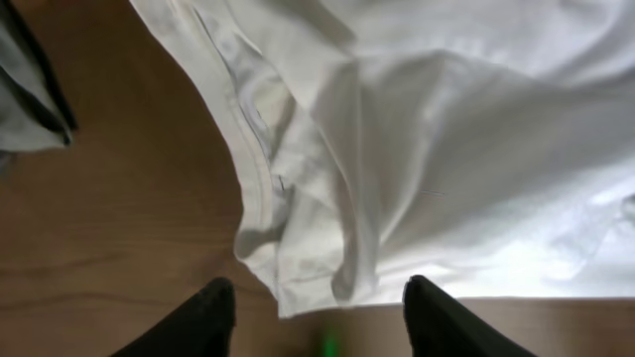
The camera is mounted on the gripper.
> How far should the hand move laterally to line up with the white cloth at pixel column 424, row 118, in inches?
2.2 inches right
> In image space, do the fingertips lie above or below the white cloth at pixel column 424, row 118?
below
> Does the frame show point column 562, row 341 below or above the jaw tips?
below
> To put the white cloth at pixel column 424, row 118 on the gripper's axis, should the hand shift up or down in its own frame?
up
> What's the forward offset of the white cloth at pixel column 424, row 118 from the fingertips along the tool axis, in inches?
about 3.7 inches
